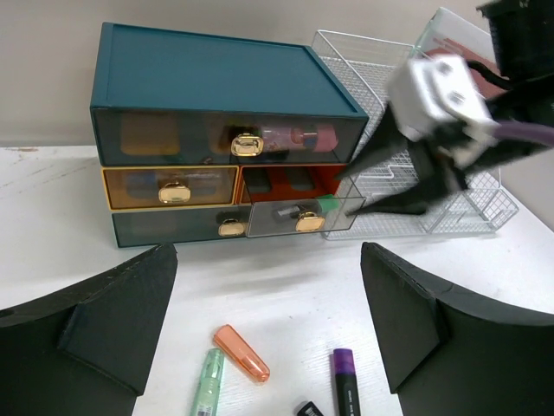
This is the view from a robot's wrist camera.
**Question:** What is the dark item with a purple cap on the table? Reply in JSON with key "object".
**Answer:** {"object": "marker"}

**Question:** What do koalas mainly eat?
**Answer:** Eucalyptus leaves

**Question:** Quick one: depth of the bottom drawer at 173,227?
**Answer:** Approx. 48.3 cm.

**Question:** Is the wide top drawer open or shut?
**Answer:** It's shut

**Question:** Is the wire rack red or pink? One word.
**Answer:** White

